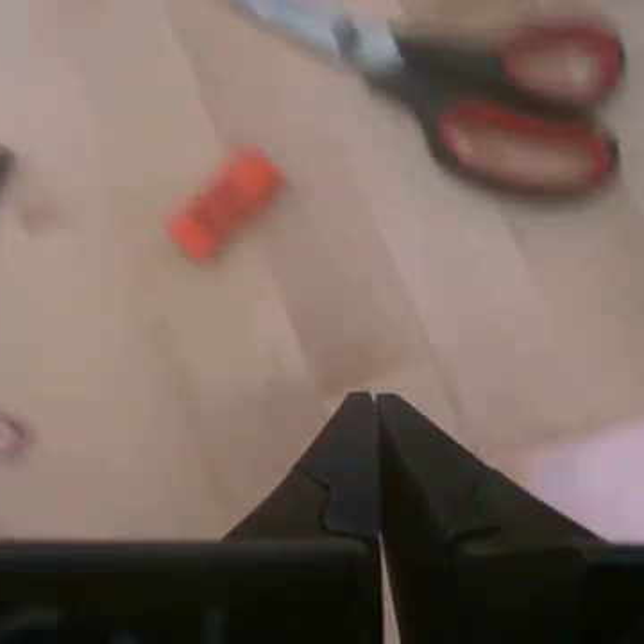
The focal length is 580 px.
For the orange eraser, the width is 23 millimetres.
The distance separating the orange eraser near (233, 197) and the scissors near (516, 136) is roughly 114 millimetres.
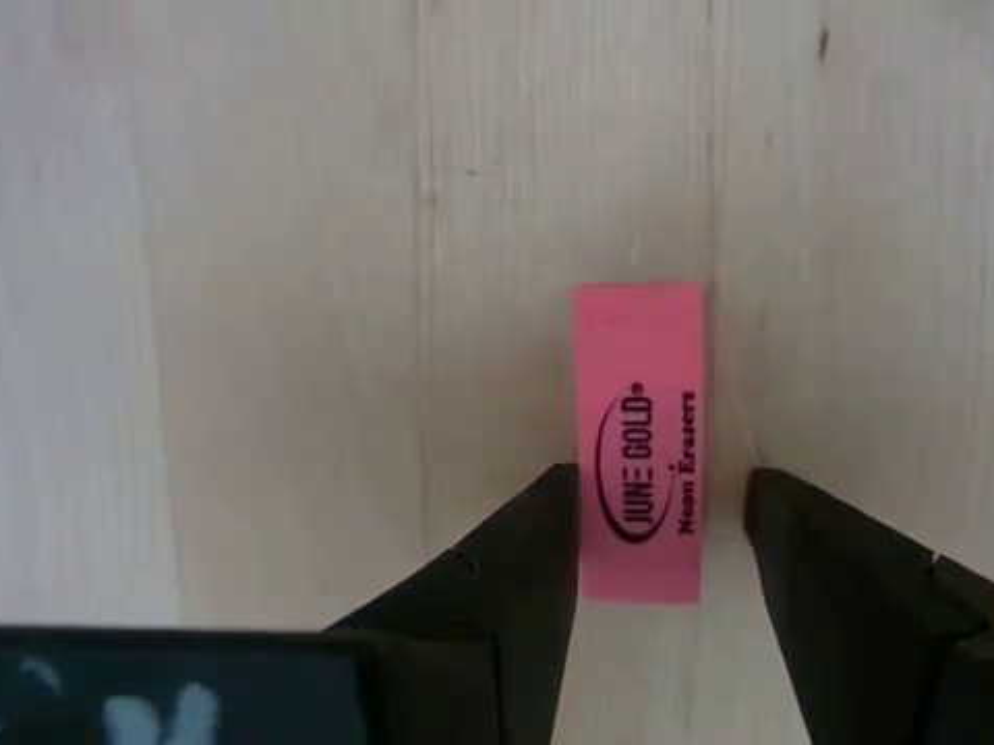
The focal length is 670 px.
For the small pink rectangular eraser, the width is 17 millimetres.
